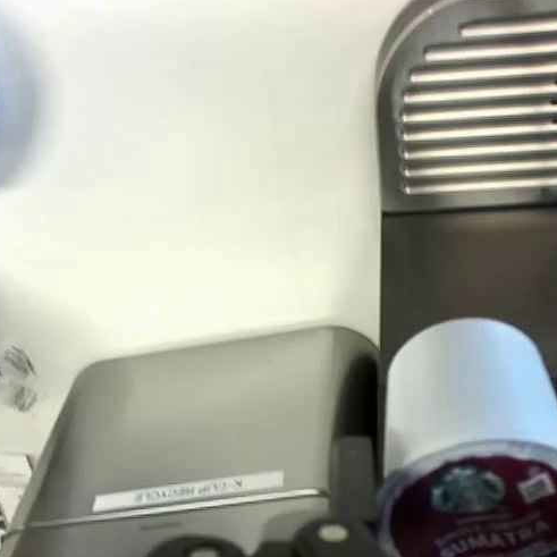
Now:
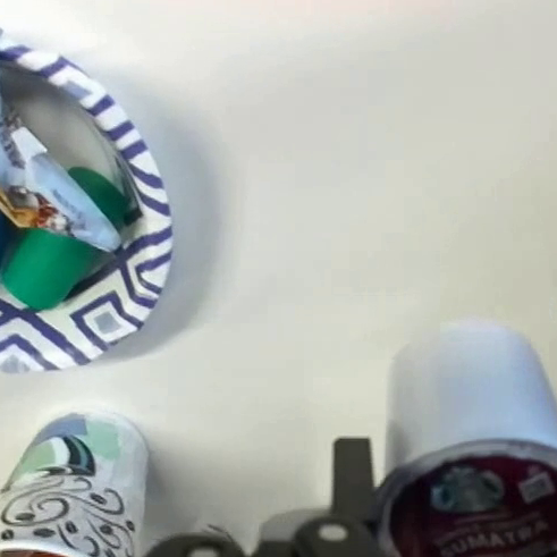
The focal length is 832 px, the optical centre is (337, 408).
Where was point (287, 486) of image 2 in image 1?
[77, 328]
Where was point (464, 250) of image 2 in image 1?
[222, 177]
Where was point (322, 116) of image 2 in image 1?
[125, 53]
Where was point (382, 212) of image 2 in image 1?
[164, 134]
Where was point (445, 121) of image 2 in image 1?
[213, 79]
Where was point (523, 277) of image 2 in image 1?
[264, 208]
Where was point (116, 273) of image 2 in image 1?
out of view
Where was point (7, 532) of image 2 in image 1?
out of view
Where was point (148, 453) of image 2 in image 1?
out of view
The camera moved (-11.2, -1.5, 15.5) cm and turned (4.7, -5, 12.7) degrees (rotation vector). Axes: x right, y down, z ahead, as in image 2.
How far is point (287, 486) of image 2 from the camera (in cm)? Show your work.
Match in image 1: (77, 328)
Lens distortion: small
Corrected for the turn = (77, 328) rotated by (-4.7, 5, -12.7) degrees = (151, 447)
Disparity in x = 151 − 287 = -136 px
Pixels from centre = 151 − 337 = -186 px
Depth = (focal length × move right − pixels from centre × move ahead) ÷ disparity = (832 × (-11.2) − (-186) × 15.5) ÷ (-136) = (-9318.4 − (-2883)) ÷ (-136) = -6435.4 ÷ (-136) = 47.3 cm
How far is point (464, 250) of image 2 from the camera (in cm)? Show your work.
Match in image 1: (222, 177)
Lens distortion: small
Corrected for the turn = (222, 177) rotated by (-4.7, 5, -12.7) degrees = (257, 272)
Disparity in x = 257 − 464 = -207 px
Pixels from centre = 257 − 337 = -80 px
Depth = (focal length × move right − pixels from centre × move ahead) ÷ disparity = (832 × (-11.2) − (-80) × 15.5) ÷ (-207) = (-9318.4 − (-1240)) ÷ (-207) = -8078.4 ÷ (-207) = 39.0 cm
